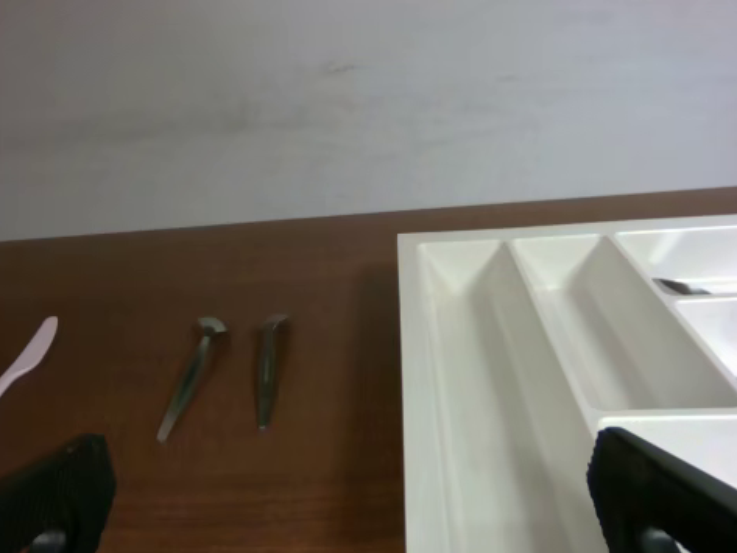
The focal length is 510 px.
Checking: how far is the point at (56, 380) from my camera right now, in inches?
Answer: About 15.0 inches
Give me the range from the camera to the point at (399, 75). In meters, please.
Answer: About 0.554 meters
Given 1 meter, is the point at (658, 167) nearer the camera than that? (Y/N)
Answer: Y
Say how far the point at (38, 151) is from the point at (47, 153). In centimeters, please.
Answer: About 1.1 centimeters
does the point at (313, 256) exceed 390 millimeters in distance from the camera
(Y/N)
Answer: Y
